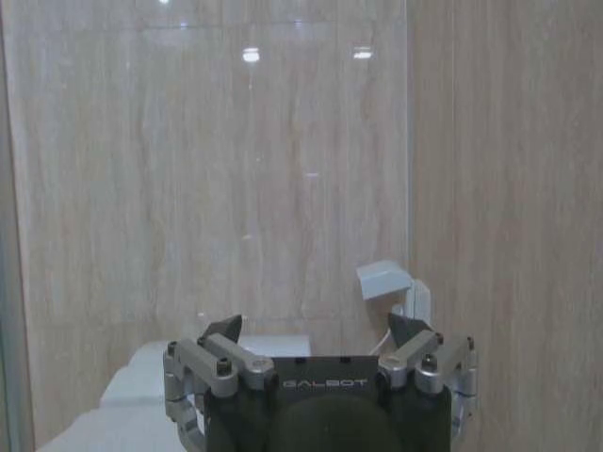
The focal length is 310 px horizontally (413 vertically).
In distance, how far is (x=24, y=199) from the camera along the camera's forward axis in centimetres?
78.3

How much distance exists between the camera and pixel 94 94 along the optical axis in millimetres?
767

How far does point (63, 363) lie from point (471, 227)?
98.3cm

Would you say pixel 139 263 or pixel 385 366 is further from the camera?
pixel 139 263

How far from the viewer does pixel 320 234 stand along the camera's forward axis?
77.0cm

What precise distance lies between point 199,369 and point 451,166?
0.533 m

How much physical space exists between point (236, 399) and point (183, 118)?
0.739m

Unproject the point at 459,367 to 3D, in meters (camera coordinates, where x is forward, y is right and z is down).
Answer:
(0.161, 0.081, 0.054)

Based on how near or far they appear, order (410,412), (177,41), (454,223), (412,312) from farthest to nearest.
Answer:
1. (177,41)
2. (412,312)
3. (454,223)
4. (410,412)

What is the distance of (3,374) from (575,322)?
1140 mm

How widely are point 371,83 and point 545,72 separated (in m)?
0.446

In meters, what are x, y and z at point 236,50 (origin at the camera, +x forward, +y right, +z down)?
(0.752, -0.172, -0.333)

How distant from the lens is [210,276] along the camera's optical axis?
0.780 meters

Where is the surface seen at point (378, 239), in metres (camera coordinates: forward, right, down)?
(0.767, 0.180, 0.016)

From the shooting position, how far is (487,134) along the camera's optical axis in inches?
17.55

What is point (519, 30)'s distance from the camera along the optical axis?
1.253 feet

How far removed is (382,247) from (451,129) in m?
0.282

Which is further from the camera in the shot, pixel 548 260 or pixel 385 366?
pixel 548 260

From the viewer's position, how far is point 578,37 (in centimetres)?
30.2

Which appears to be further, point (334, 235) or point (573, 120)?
point (334, 235)

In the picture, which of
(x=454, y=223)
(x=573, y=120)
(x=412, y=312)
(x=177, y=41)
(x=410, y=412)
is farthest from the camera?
(x=177, y=41)

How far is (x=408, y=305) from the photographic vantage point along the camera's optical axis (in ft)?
2.119

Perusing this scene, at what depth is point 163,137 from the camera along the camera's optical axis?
2.509 ft
